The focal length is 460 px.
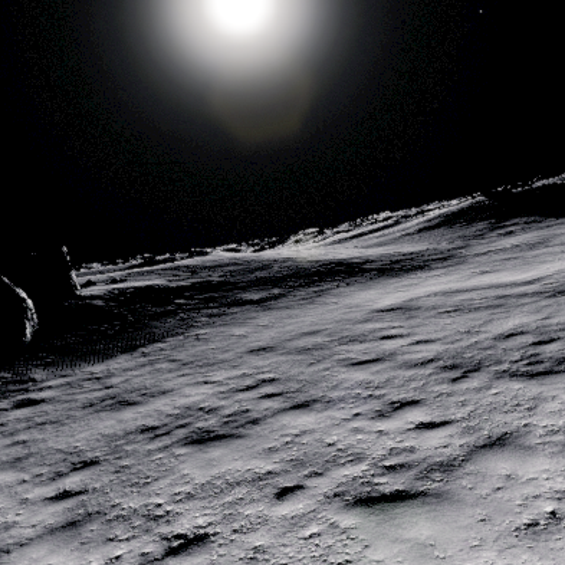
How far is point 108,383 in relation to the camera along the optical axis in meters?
14.2

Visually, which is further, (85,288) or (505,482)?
(85,288)

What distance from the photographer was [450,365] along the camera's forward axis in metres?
9.01

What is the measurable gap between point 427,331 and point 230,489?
298 inches

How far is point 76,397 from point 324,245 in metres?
44.8

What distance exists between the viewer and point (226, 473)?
6.69m

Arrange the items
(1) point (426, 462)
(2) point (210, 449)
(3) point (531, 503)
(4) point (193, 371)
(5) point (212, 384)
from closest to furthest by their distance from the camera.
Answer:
(3) point (531, 503)
(1) point (426, 462)
(2) point (210, 449)
(5) point (212, 384)
(4) point (193, 371)

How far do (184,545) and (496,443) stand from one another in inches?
156

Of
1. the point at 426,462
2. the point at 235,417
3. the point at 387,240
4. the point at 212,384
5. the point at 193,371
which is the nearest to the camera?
the point at 426,462

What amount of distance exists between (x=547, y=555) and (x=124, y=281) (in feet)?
99.3

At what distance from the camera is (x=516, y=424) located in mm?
5852

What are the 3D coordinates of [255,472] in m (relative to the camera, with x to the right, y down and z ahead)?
(-0.38, 2.76, 6.50)

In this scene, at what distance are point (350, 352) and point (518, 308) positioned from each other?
489 cm

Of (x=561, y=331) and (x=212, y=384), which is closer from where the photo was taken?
(x=561, y=331)

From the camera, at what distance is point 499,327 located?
10.8 metres

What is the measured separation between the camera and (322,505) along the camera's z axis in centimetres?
517

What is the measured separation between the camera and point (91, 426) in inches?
418

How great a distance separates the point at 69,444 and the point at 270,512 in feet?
20.3

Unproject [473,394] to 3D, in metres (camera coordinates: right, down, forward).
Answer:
(3.20, 1.90, 7.30)

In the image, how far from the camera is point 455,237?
31439 millimetres

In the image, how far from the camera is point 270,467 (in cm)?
650

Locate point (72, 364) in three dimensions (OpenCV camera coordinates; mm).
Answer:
(-7555, 3087, 17372)

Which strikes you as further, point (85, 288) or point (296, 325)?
point (85, 288)
